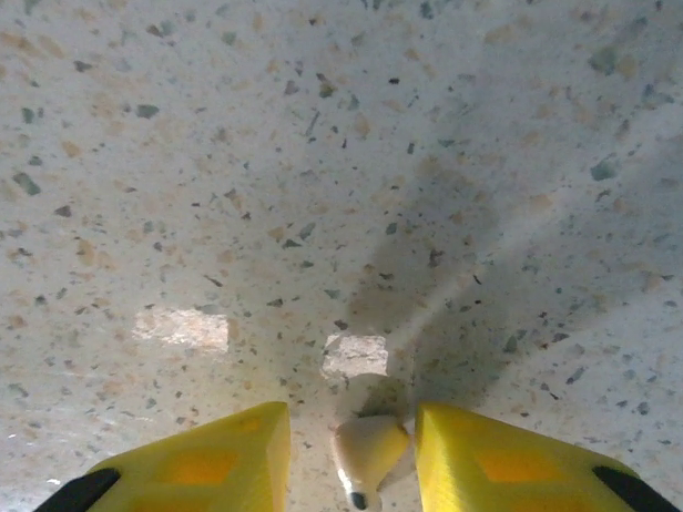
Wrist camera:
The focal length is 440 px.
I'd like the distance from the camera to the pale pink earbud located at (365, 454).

89 mm

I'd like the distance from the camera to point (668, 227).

76 mm

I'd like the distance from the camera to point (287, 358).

92 mm

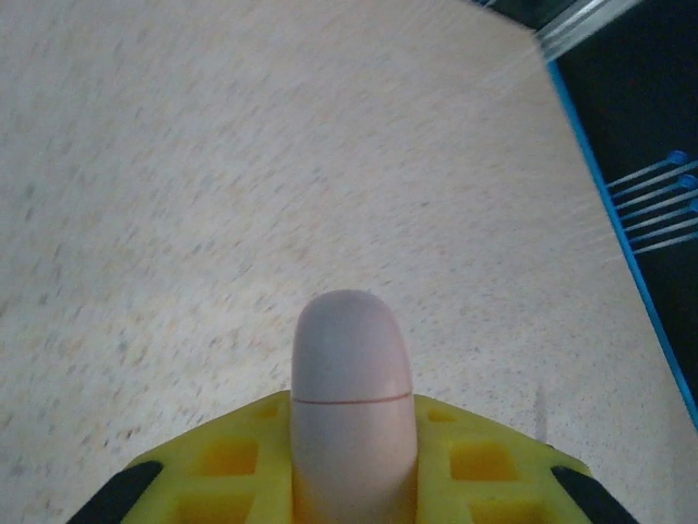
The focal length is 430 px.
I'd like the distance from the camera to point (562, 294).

460 mm

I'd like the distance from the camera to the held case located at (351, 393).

62 mm

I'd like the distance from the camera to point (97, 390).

188 mm

